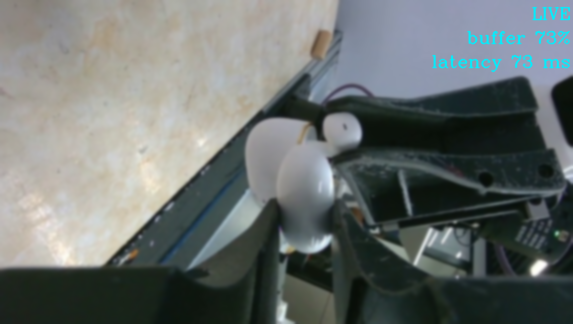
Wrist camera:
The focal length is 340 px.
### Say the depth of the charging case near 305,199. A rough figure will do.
Approx. 13 cm

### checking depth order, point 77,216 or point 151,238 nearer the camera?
Point 77,216

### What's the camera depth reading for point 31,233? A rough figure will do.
Approx. 22 cm

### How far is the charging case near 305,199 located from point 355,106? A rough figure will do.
Approx. 5 cm

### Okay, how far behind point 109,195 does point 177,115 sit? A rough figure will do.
Approx. 5 cm

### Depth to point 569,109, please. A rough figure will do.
Approx. 18 cm

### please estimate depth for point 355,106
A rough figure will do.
Approx. 14 cm

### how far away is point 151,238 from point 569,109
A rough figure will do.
Approx. 35 cm

